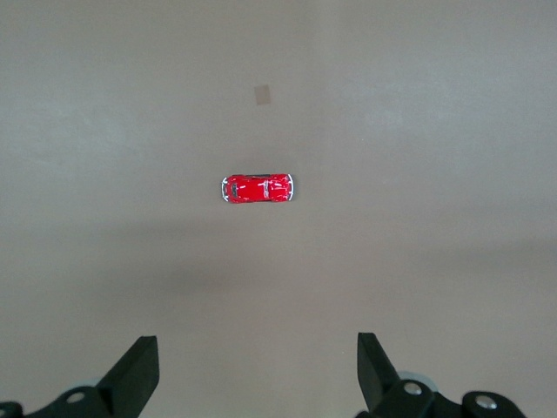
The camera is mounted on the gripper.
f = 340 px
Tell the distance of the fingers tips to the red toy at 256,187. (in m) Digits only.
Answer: 0.387
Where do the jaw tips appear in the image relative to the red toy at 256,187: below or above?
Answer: below
